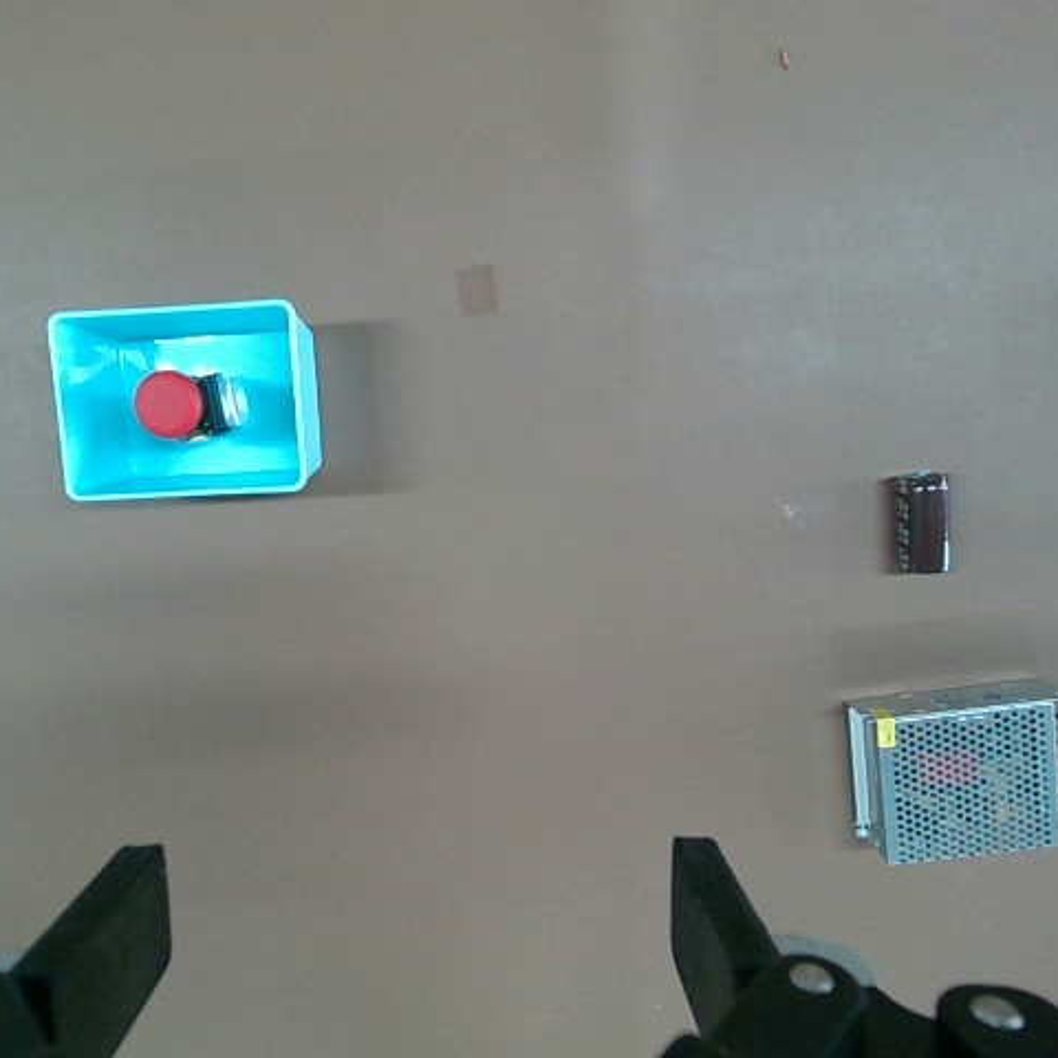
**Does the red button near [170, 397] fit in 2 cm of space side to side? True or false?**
false

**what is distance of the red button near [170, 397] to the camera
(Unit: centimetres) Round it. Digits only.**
48

